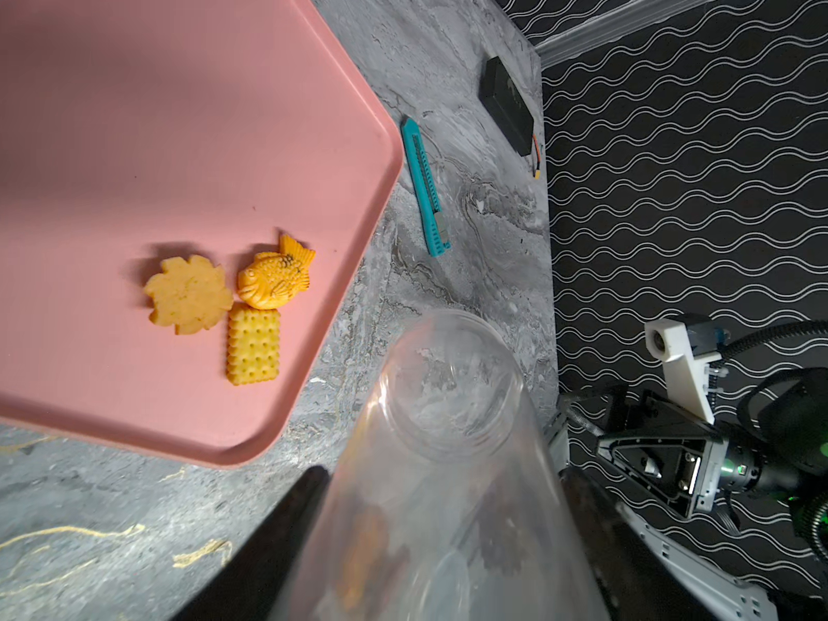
Prompt: Is the claim 'the flower at x=189, y=296 is not on the left side of the photo' correct?
Response: no

Prompt: If the camera had to face away from the dotted rectangle, which way would it rotate, left or right?
Response: right

